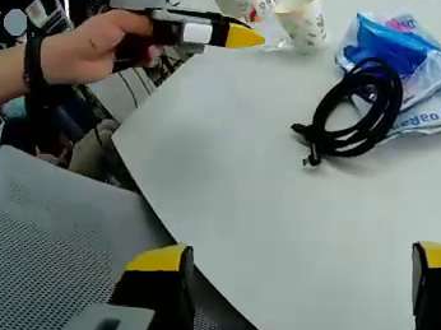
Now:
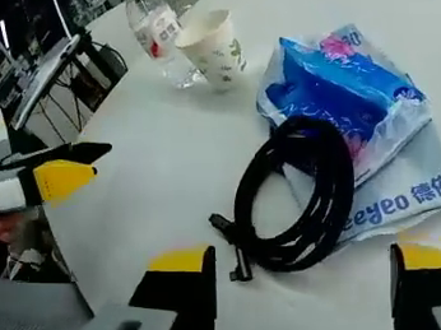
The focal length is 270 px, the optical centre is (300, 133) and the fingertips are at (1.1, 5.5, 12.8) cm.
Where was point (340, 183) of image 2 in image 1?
[392, 101]
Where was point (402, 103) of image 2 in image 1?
[437, 53]
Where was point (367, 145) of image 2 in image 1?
[413, 78]
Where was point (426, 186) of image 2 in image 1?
out of view
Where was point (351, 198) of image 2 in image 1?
[398, 112]
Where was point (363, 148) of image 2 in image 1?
[410, 79]
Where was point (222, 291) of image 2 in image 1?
[292, 175]
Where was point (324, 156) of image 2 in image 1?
[382, 85]
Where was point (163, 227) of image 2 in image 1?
[248, 135]
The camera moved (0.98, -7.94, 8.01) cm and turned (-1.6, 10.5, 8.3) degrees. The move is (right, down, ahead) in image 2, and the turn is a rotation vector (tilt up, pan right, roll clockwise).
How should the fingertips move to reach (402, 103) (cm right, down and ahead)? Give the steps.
Match in image 1: (437, 53)
Lens distortion: too large to triangulate
Depth by eye: about 16.2 cm
Right of the camera: about 6.5 cm
Down from the camera: about -1.9 cm
From the fingertips = (right, down, depth) - fingertips = (6.5, -1.9, 16.2) - (1.1, 5.5, 12.8) = (5.4, -7.4, 3.4) cm
Between the fingers? no
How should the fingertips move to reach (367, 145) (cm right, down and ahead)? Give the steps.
Match in image 1: (413, 78)
Lens distortion: too large to triangulate
Depth by eye: about 16.8 cm
Right of the camera = (x - centre x) * depth / focal length = (367 - 300) * 16.8 / 270 = 4.2 cm
Down from the camera = (y - centre y) * depth / focal length = (145 - 133) * 16.8 / 270 = 0.7 cm
From the fingertips = (right, down, depth) - fingertips = (4.2, 0.7, 16.8) - (1.1, 5.5, 12.8) = (3.1, -4.8, 4.0) cm
Between the fingers? no
